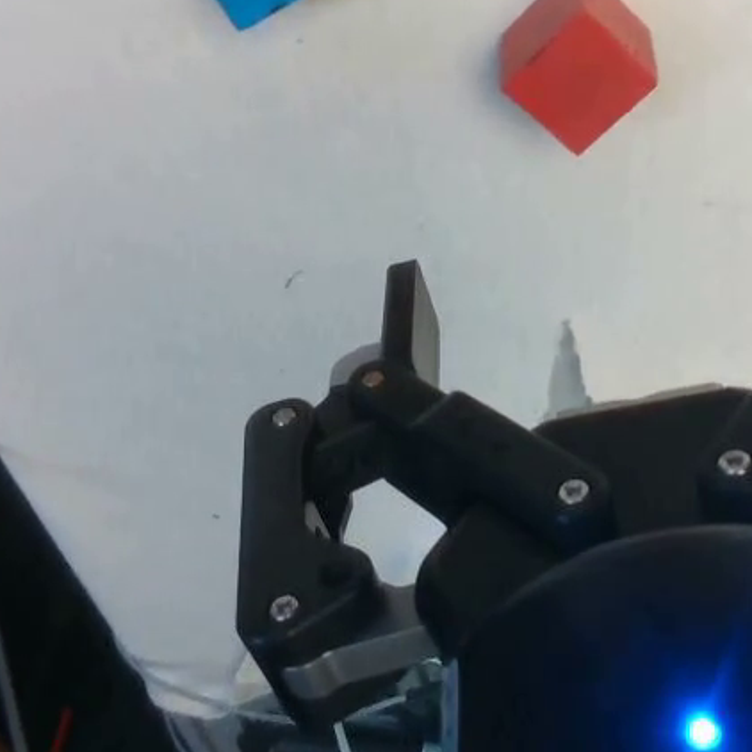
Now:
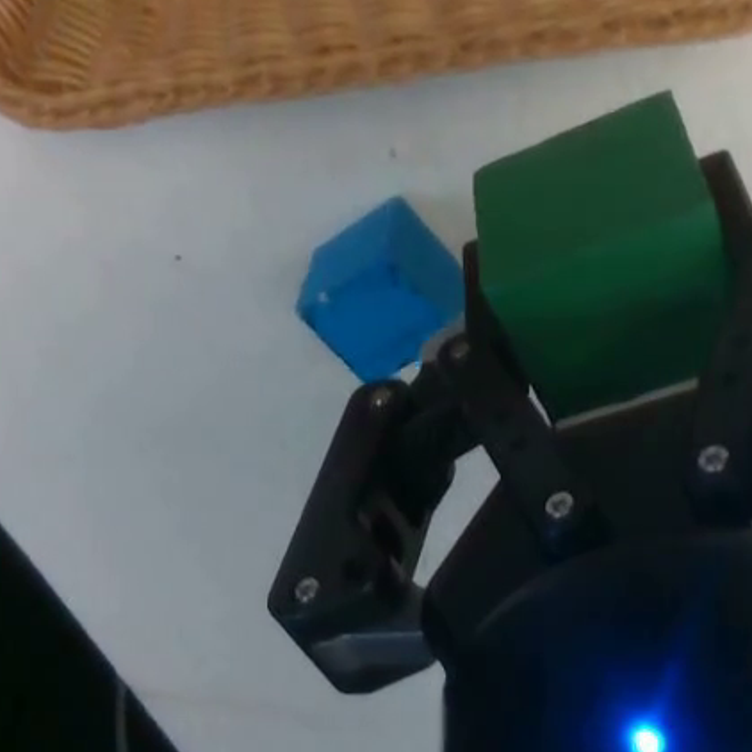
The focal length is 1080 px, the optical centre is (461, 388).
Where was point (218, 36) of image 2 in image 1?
out of view
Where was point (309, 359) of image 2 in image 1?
[178, 21]
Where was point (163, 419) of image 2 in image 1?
[16, 83]
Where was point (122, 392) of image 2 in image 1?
out of view
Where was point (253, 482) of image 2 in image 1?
[113, 170]
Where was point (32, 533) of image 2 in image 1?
out of view
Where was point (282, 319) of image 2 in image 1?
out of view
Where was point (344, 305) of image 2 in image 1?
out of view
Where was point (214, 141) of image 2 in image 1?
out of view
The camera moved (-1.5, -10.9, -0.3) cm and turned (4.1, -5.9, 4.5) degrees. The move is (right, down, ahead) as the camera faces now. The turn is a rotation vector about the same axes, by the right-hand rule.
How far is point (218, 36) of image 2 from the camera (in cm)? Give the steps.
Same point in image 1: out of view, so can't triangulate
Depth ~ 38.1 cm
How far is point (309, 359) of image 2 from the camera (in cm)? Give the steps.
Same point in image 1: (178, 21)
Lens distortion: small
Without the rotation = (178, 21) rotated by (-4.1, 5.9, -4.5) degrees = (275, 130)
Parallax in y = 130 - 359 = -229 px
Pixels from centre = 130 - 388 = -258 px
Depth = (focal length * move down - pixels from centre * move ahead) / parallax = (1080 * (-10.9) - (-258) * (-0.3)) / (-229) = (-11772 - 77.4) / (-229) = -11849.4 / (-229) = 51.7 cm
